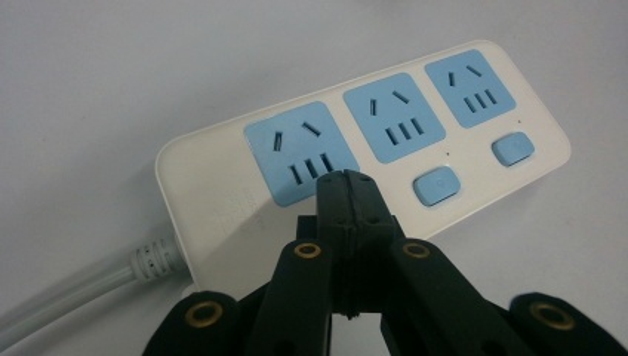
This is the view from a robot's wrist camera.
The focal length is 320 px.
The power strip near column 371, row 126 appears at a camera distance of 128 millimetres.
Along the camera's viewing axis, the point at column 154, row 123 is 148 millimetres out.
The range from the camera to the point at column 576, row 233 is 164 millimetres.
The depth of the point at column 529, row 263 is 154 millimetres.
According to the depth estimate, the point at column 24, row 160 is 133 millimetres from the camera.
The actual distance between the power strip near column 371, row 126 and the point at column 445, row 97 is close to 39 millimetres.
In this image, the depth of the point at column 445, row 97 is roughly 140 millimetres.
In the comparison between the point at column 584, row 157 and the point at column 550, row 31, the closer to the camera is the point at column 584, row 157.
